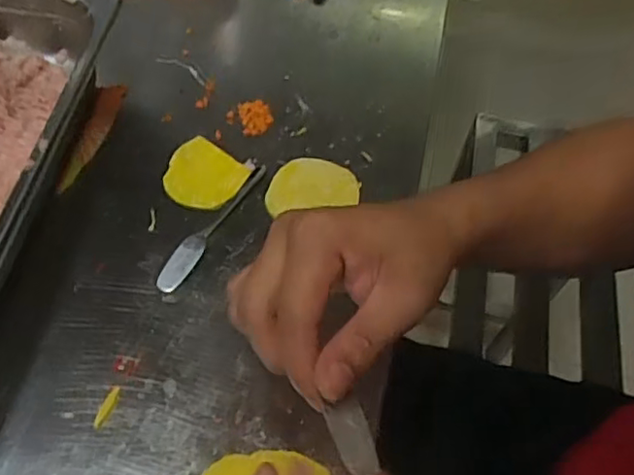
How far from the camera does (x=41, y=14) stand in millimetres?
535

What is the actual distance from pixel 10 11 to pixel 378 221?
0.431 m

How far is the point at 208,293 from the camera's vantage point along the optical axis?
17.23 inches

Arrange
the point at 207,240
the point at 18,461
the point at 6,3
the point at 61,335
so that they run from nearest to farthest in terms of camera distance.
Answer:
1. the point at 18,461
2. the point at 61,335
3. the point at 207,240
4. the point at 6,3

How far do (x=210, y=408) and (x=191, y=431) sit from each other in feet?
0.063

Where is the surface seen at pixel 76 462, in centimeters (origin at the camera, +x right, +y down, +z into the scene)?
(-14.7, 13.8, 35.6)

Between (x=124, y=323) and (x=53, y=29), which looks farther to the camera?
(x=53, y=29)

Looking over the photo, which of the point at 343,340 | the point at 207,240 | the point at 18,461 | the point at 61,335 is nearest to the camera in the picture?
the point at 343,340

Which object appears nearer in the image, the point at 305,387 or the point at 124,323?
the point at 305,387

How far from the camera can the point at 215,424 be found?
0.381m

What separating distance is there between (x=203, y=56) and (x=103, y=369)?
32.96 inches

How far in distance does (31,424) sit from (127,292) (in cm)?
11.2

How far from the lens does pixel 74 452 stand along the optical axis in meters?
0.359

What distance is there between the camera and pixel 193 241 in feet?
1.487

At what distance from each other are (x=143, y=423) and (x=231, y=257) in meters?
0.141

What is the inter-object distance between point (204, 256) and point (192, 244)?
0.013 metres

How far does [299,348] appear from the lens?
0.897 feet

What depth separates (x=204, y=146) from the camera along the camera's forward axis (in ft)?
1.688

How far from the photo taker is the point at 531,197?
1.173 ft

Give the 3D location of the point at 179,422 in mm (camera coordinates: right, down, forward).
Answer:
(-88, 118, 379)

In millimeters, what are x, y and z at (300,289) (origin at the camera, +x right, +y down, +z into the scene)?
(-8, 24, 275)

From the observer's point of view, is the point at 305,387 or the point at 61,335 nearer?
the point at 305,387

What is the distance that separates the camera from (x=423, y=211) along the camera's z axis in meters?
0.321
